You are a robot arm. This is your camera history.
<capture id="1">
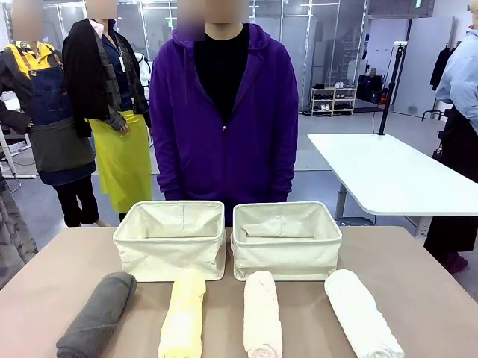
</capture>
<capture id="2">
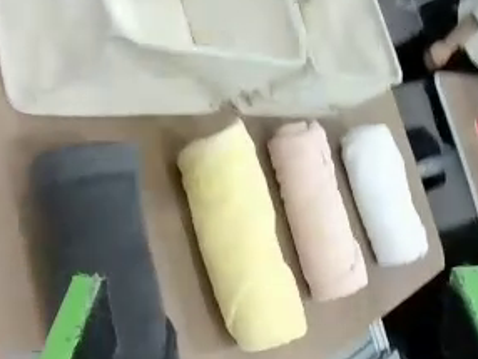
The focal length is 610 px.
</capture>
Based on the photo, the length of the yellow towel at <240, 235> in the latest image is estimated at 21.2 cm.
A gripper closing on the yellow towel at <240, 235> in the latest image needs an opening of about 7.7 cm.
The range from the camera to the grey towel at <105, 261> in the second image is 40.1 cm.
